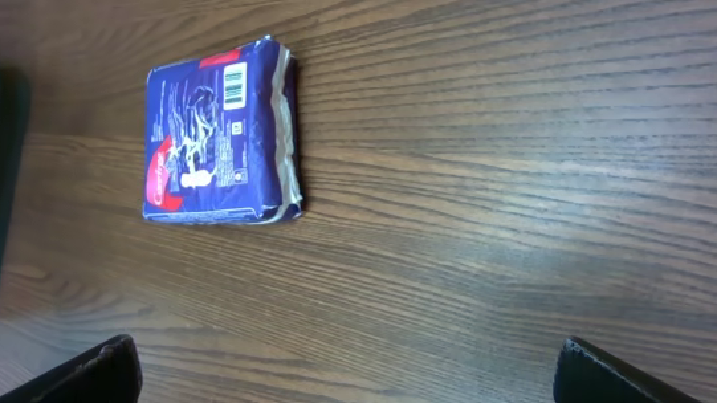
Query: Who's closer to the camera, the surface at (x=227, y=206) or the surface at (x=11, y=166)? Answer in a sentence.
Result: The surface at (x=227, y=206) is nearer.
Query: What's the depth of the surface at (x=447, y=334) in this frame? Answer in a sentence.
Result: That's 284 millimeters.
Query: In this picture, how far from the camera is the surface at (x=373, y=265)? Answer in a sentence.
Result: It's 309 millimeters away.
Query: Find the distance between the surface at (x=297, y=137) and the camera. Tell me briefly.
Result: Estimated at 344 millimeters.
